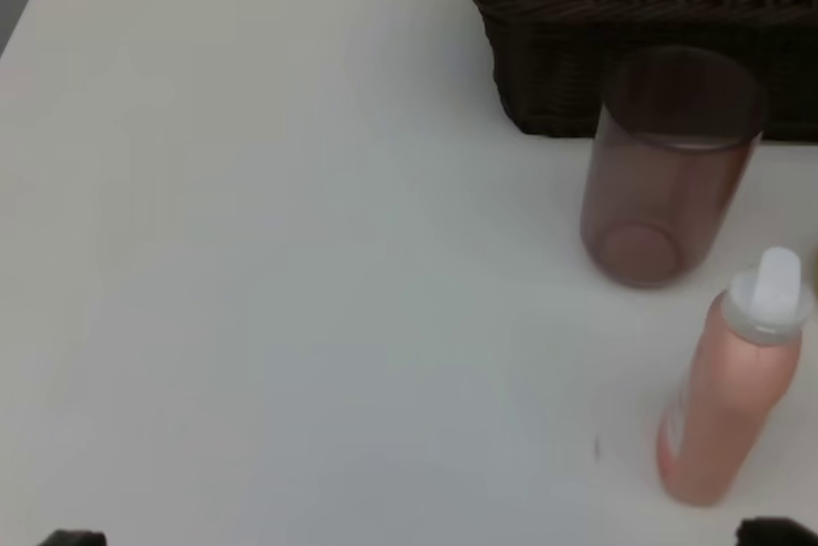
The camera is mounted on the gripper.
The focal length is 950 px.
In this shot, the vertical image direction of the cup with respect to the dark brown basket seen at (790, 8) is down.
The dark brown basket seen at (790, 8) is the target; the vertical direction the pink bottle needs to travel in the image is up.
